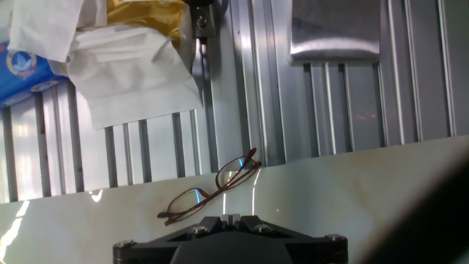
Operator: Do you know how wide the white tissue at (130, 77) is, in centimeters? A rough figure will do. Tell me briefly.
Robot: Probably around 12 centimetres.
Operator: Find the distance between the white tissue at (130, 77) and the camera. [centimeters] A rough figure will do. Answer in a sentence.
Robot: The white tissue at (130, 77) sits about 36 centimetres away.
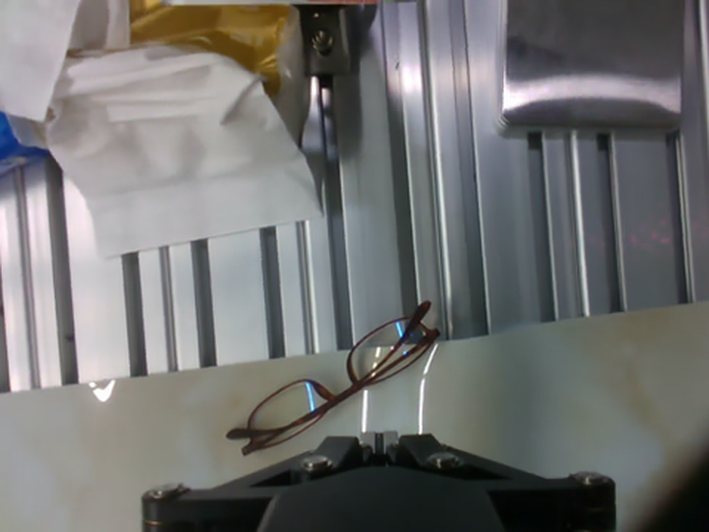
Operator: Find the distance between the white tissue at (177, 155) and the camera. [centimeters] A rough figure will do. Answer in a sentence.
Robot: The white tissue at (177, 155) sits about 36 centimetres away.
